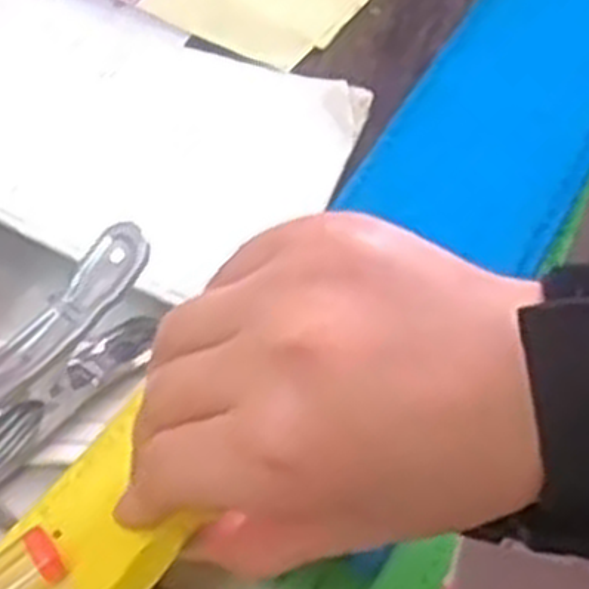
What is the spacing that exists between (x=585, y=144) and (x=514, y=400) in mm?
218

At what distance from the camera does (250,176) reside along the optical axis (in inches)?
19.73

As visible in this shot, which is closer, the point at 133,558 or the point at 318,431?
the point at 318,431

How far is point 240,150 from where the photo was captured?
51.0cm

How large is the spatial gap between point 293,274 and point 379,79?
0.255 m

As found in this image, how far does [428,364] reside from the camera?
30.7cm

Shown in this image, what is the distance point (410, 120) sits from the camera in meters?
0.500

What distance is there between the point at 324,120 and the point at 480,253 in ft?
0.336

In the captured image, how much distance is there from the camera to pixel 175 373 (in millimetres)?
326

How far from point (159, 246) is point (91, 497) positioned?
126 millimetres

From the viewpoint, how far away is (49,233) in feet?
1.505

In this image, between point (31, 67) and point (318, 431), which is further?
point (31, 67)

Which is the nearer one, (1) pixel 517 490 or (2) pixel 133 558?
(1) pixel 517 490

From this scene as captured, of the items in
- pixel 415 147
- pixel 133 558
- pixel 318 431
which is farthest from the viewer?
pixel 415 147

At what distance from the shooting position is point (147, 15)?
572 mm

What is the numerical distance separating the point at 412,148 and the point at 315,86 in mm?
73

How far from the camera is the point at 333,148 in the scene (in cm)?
52.0

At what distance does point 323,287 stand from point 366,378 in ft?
0.089

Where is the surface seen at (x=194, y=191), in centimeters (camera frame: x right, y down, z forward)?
(-4.2, -4.3, 49.1)

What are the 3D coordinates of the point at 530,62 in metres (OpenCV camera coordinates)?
(0.103, -0.102, 0.522)

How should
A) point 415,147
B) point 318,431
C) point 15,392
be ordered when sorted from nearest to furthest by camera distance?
point 318,431, point 15,392, point 415,147

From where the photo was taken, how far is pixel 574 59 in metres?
0.522

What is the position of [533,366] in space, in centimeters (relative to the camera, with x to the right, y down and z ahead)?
(6.1, 1.8, 31.2)
